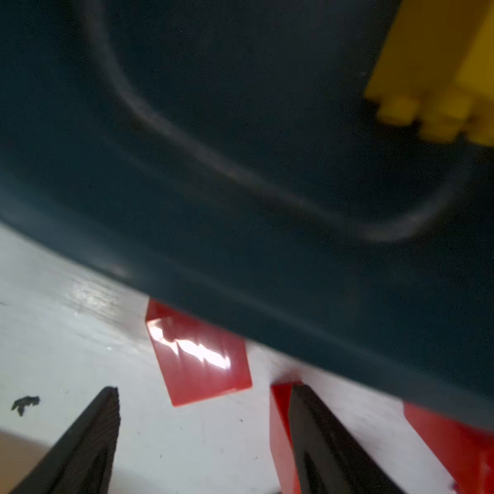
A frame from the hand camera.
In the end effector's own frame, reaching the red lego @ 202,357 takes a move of 0.1 in to the left, 0.4 in up and 0.3 in forward.
